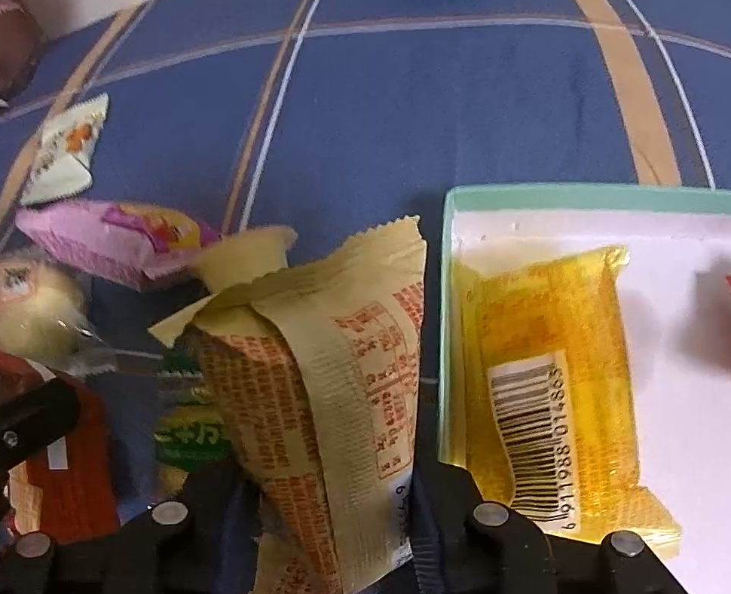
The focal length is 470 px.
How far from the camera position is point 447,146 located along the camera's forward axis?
21.1 cm

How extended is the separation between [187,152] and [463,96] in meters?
0.16

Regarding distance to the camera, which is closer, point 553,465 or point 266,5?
point 553,465

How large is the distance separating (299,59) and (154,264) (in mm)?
176

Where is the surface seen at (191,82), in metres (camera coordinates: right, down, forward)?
(-0.116, -0.148, 0.276)

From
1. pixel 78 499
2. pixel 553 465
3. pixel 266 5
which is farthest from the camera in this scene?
pixel 266 5

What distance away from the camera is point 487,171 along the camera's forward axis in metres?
0.20

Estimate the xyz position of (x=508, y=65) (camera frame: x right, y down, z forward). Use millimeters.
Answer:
(82, -129, 229)

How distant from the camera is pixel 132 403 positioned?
18.4cm

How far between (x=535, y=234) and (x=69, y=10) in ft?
1.80

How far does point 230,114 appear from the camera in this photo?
25.1cm

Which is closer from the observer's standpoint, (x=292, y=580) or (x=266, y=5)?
(x=292, y=580)

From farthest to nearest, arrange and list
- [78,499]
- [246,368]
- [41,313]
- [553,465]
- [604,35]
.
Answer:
1. [604,35]
2. [41,313]
3. [78,499]
4. [553,465]
5. [246,368]

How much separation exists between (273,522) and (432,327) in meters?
0.10

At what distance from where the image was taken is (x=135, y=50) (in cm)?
32.4

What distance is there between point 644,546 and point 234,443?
83mm

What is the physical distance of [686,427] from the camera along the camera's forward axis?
0.14 meters

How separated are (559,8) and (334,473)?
31.2 centimetres

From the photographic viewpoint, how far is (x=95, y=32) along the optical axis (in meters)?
0.38

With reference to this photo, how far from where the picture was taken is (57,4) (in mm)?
369

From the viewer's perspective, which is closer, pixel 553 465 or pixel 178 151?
pixel 553 465

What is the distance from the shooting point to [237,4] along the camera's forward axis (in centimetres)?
32.0

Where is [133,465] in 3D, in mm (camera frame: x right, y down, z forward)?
(-98, 72, 171)
